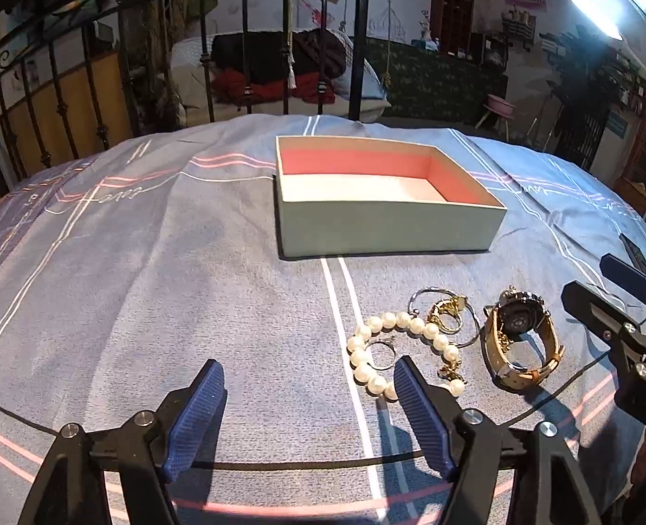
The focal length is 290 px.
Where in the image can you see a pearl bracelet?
[389, 318]

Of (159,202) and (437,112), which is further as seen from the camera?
(437,112)

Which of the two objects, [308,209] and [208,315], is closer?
[208,315]

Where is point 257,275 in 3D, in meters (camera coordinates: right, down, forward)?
(-0.045, 0.008, 0.193)

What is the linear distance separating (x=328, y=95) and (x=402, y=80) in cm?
127.9

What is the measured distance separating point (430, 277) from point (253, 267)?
0.131 m

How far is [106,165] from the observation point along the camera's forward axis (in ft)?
1.148

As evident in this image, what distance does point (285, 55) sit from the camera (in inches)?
25.46

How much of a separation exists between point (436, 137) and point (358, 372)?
48.3cm

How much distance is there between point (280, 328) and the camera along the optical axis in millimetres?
163

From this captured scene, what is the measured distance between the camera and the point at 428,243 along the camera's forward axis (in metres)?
0.224

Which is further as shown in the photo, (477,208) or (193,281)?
(477,208)

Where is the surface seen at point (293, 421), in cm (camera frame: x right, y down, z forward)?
(-1.3, 7.5, 11.9)

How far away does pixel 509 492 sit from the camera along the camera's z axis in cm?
8.4

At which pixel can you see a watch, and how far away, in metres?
[519,315], 0.156 metres

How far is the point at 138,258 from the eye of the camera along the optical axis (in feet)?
0.659

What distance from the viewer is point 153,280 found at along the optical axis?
0.602ft

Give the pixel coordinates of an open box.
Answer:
[384,230]

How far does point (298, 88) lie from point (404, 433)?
57.04 inches

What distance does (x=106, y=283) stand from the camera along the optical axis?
178 millimetres

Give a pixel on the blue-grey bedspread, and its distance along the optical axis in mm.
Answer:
(172,275), 188 mm
